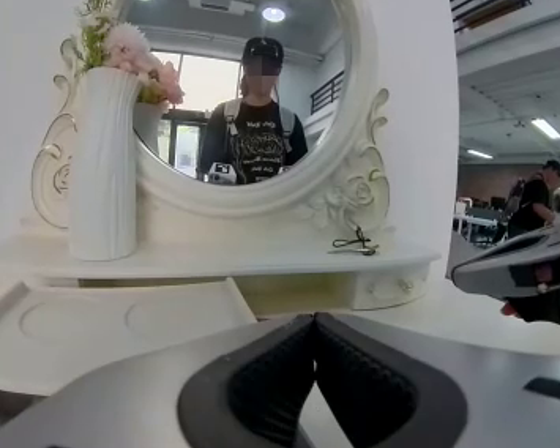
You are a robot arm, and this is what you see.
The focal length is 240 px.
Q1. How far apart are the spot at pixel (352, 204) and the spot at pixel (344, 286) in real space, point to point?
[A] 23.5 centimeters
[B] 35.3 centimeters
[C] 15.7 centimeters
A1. [C] 15.7 centimeters

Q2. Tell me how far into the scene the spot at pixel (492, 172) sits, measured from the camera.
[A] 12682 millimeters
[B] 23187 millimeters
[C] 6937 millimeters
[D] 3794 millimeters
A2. [D] 3794 millimeters

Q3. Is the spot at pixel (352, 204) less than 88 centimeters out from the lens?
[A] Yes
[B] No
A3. [A] Yes

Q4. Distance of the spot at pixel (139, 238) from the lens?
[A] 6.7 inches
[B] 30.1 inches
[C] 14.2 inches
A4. [C] 14.2 inches

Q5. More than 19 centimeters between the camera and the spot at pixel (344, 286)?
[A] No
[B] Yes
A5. [B] Yes

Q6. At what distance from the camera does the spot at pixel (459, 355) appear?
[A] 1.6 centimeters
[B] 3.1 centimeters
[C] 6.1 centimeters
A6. [C] 6.1 centimeters

